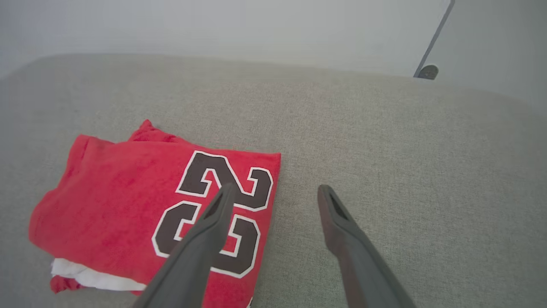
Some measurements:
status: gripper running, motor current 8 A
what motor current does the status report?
8 A
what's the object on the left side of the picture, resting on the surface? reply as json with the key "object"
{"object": "folded red cloth with numbers on it"}
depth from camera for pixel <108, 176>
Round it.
about 19 centimetres
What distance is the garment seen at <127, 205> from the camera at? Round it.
about 18 centimetres
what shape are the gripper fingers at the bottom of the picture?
long and tapered
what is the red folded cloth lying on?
a grey surface
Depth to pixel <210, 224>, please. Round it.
about 8 centimetres
